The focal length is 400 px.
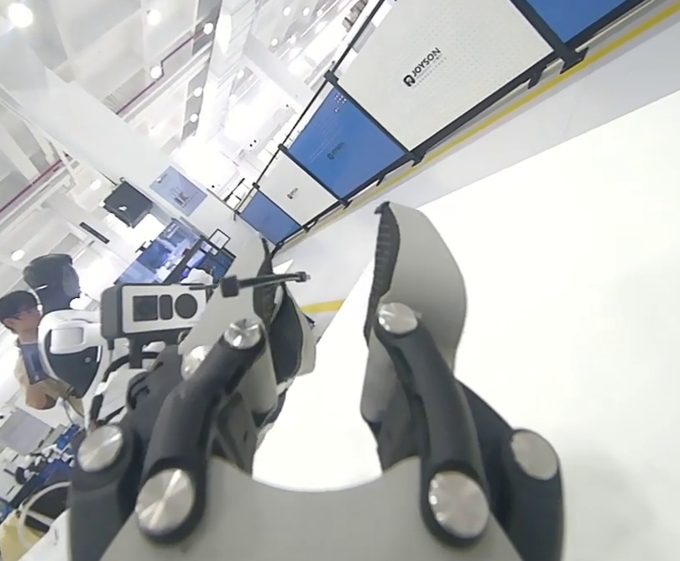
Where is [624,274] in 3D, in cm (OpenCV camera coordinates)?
(22.5, -0.7, 30.7)

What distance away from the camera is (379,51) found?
104.28 inches

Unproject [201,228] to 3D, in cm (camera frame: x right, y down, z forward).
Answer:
(-232.6, -92.1, 633.5)

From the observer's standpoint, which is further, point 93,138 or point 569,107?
point 93,138

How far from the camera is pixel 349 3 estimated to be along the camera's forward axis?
22.628 ft

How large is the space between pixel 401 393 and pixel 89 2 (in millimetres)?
7413

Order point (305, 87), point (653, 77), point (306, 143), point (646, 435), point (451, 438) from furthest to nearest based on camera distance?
point (305, 87)
point (306, 143)
point (653, 77)
point (646, 435)
point (451, 438)

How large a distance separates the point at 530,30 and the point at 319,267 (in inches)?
97.21

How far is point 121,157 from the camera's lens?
19.154 ft

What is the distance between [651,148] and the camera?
1.191 feet

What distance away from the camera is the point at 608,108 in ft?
5.386

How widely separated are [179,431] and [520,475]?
7.1 centimetres

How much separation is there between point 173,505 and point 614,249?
1.227ft

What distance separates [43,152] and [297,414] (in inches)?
303.63

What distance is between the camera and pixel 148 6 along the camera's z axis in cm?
550.5

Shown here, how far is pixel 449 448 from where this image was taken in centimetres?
7.7

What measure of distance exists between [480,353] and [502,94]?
279.7cm

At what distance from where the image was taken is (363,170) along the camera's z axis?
3.810 metres

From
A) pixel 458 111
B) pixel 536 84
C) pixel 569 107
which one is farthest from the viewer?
pixel 458 111

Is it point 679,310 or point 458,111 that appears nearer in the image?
point 679,310

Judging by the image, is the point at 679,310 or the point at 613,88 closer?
the point at 679,310

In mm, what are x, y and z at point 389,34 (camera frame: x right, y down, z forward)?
(360, -1733, 2504)

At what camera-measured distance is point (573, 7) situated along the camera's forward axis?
195.9 centimetres
